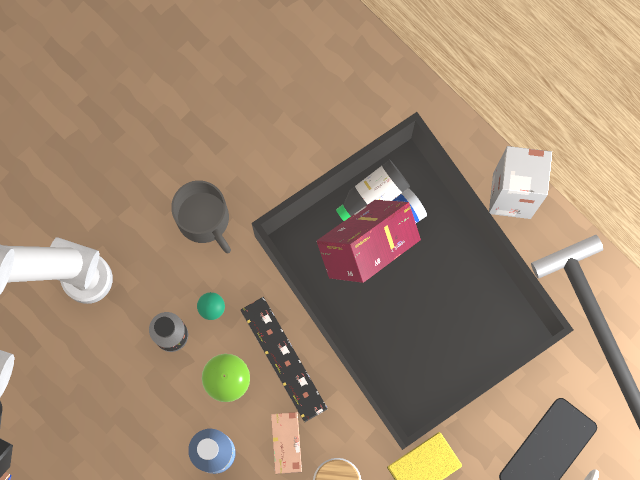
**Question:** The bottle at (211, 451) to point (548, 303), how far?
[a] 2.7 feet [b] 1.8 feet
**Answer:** [b] 1.8 feet

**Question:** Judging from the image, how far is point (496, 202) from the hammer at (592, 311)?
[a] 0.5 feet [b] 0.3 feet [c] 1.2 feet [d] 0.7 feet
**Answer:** [d] 0.7 feet

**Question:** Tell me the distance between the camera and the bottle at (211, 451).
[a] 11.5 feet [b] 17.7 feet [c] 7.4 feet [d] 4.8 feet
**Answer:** [c] 7.4 feet

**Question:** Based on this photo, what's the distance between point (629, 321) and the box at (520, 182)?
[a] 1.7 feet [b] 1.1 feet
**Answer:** [b] 1.1 feet

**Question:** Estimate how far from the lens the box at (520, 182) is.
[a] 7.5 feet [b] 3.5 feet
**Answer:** [a] 7.5 feet

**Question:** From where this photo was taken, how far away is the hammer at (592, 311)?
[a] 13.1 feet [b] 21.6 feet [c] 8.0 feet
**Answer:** [c] 8.0 feet

